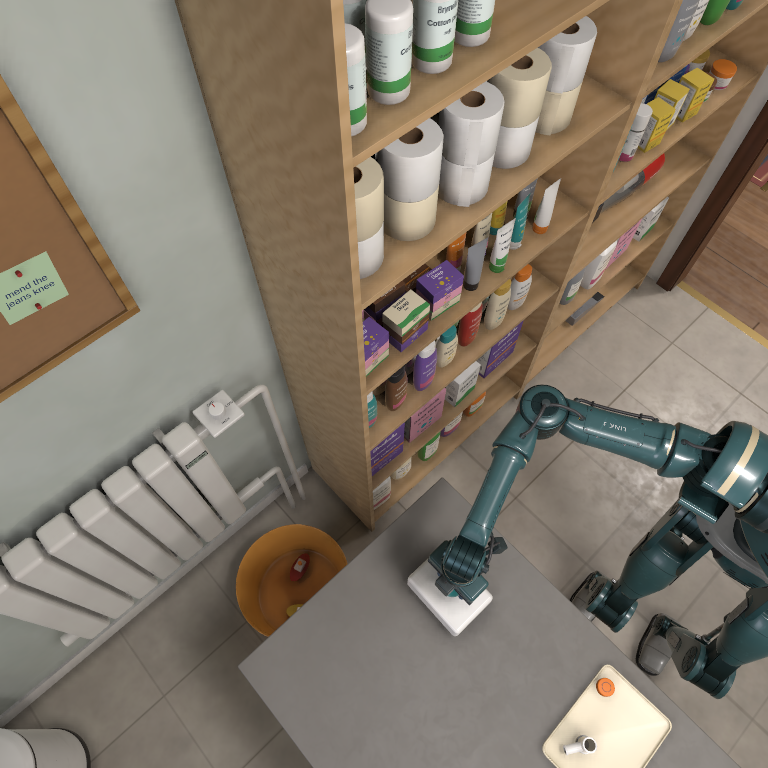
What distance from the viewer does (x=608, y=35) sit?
49.94 inches

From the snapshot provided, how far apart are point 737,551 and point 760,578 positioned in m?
0.070

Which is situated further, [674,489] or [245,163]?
[674,489]

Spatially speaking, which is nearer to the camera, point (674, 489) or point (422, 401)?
point (422, 401)

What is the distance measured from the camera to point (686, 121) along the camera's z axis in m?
1.756

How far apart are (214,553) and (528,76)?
1825mm

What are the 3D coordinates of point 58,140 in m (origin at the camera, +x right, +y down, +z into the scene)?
(-0.449, -0.336, 0.868)

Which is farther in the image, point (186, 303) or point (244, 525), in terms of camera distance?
point (244, 525)

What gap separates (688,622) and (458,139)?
1.844 meters

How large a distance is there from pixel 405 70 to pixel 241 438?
125.4 centimetres

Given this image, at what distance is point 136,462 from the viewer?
1.426 metres

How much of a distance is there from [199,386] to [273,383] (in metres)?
0.280

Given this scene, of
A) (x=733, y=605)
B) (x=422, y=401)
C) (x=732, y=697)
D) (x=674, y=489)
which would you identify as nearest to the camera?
(x=422, y=401)

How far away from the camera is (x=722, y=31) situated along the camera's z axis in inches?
56.45

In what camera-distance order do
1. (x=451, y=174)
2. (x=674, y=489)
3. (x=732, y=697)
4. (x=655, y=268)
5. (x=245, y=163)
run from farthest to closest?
(x=655, y=268)
(x=674, y=489)
(x=732, y=697)
(x=451, y=174)
(x=245, y=163)

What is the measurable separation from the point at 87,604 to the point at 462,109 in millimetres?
1459

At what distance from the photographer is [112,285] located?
108.5 centimetres

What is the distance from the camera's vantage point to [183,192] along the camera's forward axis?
3.548 feet

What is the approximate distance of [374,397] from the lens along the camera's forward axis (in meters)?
1.549

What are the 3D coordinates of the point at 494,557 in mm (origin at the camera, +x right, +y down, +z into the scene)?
(244, 383, 1390)

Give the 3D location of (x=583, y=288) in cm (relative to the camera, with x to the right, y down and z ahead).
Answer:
(71.9, -34.4, 226.8)

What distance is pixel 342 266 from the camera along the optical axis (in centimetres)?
97.9

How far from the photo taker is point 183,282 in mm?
1229
